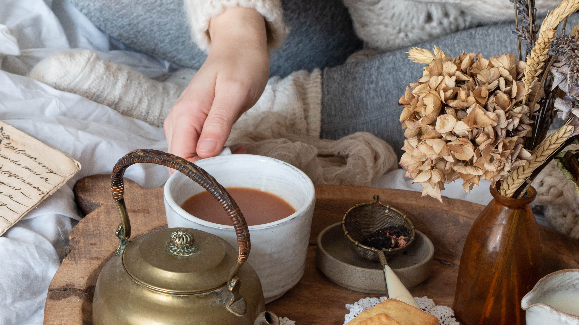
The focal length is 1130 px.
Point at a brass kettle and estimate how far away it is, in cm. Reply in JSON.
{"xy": [180, 296], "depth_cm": 71.5}
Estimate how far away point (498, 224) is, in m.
0.773
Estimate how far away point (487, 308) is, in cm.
80.0
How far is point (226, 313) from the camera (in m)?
0.723
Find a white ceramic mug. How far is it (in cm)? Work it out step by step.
Pixel: (264, 238)
Edges: (175, 172), (306, 254)
Size in the image = √((306 − 175)² + (254 − 172)²) = 155 px
Real size ≈ 11.1 cm
Depth = focal length × real size ÷ size in the image = 1130 × 11.1 ÷ 155 = 80.9 cm
